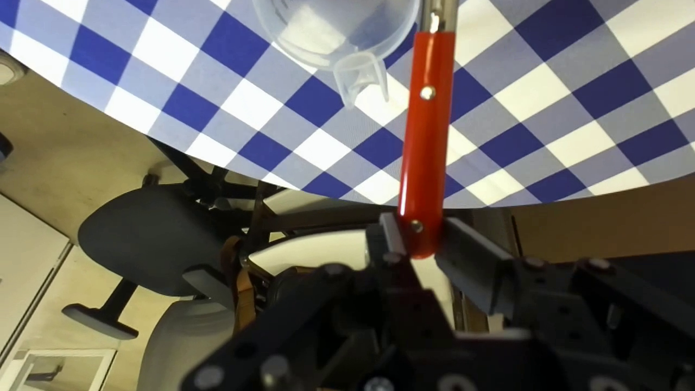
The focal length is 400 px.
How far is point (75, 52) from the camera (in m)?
0.335
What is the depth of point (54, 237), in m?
2.194
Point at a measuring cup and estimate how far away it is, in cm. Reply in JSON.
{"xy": [339, 34], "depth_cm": 30.3}
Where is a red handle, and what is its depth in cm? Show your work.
Position in the image: (423, 170)
Edge pixels: (417, 257), (433, 33)
Size in pixels = √((433 − 417)² + (257 − 33)²) = 225 px
Actual size ≈ 8.7 cm
Distance from the camera = focal length × actual size / size in pixels = 400 × 8.7 / 225 = 15.5 cm
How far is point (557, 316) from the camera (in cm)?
9.3
